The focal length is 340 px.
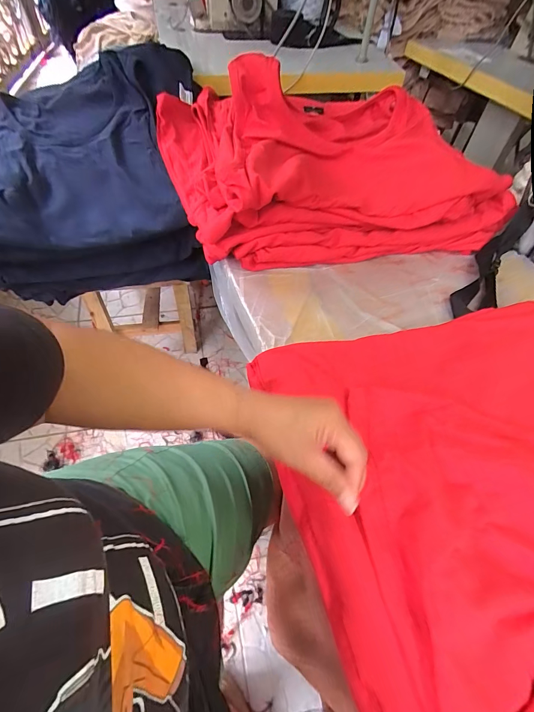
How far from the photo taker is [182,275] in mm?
746

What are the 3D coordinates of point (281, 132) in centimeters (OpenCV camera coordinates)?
(2.2, -35.5, 54.0)

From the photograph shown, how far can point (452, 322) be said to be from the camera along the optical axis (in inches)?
18.26

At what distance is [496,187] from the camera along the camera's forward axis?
53.2 cm

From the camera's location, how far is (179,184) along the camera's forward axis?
0.584 m

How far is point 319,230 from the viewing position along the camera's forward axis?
0.525m

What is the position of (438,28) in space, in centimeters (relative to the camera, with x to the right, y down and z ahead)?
(50.2, -95.8, 99.3)

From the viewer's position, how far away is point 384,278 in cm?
53.2

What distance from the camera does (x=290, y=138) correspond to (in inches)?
21.31

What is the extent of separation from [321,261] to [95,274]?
0.473 metres

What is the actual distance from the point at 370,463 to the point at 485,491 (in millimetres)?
111

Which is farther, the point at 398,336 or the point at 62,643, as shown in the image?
the point at 398,336

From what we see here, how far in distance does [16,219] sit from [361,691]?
2.685ft

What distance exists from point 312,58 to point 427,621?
38.34 inches

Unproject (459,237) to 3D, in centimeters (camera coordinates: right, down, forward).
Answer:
(31.8, -19.6, 56.1)

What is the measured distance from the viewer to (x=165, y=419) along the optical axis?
30.5 cm

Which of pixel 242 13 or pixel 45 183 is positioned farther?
pixel 242 13

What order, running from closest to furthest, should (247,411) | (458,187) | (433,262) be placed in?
1. (247,411)
2. (458,187)
3. (433,262)

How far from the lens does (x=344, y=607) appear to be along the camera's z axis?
30.9 centimetres

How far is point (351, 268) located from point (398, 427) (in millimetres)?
279

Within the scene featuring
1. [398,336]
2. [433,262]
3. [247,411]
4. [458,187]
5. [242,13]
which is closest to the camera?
[247,411]

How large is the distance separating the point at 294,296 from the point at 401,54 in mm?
1046

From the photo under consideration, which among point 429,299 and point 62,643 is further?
point 429,299
